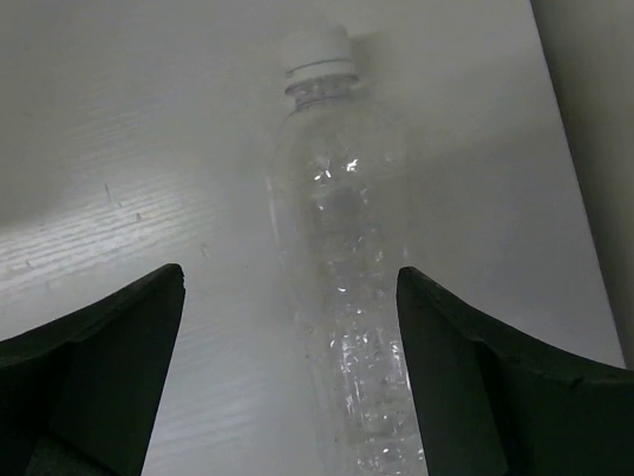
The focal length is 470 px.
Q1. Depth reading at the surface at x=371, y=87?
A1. Around 9.1 inches.

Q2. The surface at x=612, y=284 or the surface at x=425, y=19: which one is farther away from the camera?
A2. My answer is the surface at x=612, y=284.

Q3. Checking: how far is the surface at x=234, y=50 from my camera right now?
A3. Its depth is about 8.9 inches.

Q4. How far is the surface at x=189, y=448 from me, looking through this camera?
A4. The surface at x=189, y=448 sits about 10.0 inches away.

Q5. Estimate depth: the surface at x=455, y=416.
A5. The surface at x=455, y=416 sits about 3.7 inches away.

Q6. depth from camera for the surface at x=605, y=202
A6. The camera is 9.8 inches from the surface at x=605, y=202.

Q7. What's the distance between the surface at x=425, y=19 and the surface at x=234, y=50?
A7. ~3.8 inches

